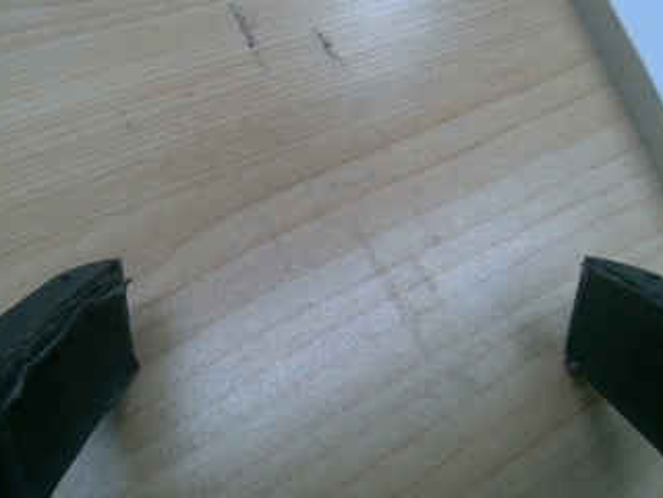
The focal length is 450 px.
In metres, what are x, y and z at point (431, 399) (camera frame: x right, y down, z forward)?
(0.021, 0.032, 0.096)

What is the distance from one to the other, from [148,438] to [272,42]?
0.385 ft

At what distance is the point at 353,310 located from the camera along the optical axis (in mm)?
104

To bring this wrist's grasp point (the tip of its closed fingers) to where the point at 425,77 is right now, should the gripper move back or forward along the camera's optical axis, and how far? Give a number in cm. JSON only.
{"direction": "forward", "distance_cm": 2.3}

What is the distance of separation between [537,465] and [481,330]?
0.03m

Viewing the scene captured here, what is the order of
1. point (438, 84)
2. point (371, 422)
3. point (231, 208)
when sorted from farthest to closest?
point (438, 84), point (231, 208), point (371, 422)

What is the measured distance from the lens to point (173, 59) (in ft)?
0.45

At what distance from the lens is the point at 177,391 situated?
0.09 metres

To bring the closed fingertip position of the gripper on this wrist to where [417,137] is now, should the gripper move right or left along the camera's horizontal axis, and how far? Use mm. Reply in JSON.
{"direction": "right", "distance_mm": 22}

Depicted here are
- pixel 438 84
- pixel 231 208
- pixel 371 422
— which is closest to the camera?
pixel 371 422

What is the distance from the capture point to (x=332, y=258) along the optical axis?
4.30 inches

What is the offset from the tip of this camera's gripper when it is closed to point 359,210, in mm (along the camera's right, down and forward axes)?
(5, -17, 2)

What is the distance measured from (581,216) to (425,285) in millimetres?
46

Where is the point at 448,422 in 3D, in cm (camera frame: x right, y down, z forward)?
(2.4, 3.6, 9.5)

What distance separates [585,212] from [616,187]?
13 millimetres

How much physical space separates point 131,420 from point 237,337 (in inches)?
1.09

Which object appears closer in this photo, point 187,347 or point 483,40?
point 187,347

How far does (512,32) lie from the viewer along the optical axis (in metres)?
0.15

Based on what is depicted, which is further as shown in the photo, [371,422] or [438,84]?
[438,84]

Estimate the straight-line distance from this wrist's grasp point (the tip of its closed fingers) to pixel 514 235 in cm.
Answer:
4.5

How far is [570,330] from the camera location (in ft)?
0.31

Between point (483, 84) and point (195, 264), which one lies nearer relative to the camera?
point (195, 264)

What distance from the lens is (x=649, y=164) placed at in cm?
12.7

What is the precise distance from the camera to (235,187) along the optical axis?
11.7cm

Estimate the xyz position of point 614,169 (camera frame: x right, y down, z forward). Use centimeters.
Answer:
(7.6, -2.1, 12.5)

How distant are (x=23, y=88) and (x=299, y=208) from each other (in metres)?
0.09

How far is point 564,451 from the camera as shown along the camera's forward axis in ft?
0.31
